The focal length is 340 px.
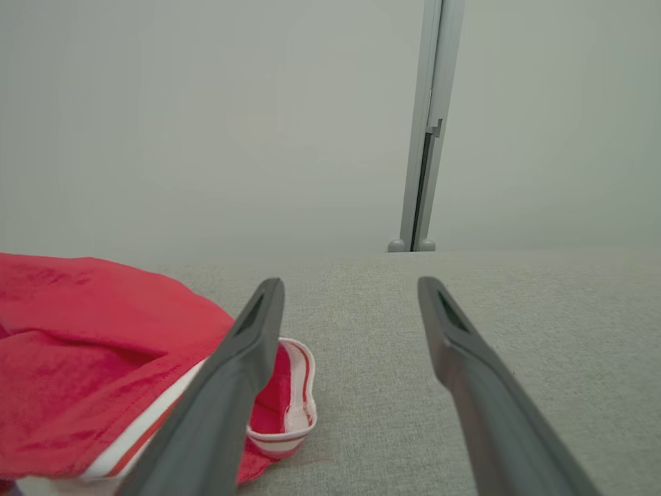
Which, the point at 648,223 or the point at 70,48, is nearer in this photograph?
the point at 70,48

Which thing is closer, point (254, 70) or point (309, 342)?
point (309, 342)

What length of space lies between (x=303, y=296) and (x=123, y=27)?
1.871ft

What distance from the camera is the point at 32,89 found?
0.607m

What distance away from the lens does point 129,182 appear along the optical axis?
68.5 centimetres

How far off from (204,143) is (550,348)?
64.3 cm

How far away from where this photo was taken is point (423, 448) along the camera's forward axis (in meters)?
0.188

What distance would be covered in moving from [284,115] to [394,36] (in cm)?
24.0

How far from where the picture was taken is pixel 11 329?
6.57 inches

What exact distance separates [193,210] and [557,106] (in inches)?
30.27

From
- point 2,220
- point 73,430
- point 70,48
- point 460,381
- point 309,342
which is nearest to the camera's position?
point 460,381

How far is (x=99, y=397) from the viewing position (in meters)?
0.149

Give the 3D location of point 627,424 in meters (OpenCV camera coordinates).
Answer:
(0.196, 0.116, 0.194)

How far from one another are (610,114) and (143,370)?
35.21 inches

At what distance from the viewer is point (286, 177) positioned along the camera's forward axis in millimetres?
693

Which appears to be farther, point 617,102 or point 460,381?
point 617,102

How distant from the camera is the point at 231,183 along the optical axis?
69.4cm

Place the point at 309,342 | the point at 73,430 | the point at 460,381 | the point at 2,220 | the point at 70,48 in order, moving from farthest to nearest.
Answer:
the point at 2,220 > the point at 70,48 > the point at 309,342 > the point at 73,430 > the point at 460,381

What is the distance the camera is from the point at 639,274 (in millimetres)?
387

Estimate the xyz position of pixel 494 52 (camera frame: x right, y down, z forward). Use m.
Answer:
(0.306, -0.366, 0.607)

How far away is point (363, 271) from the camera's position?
0.385m

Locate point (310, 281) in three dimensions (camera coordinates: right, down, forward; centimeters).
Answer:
(-2.0, 3.6, 36.4)

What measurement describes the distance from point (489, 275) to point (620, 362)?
15.6cm
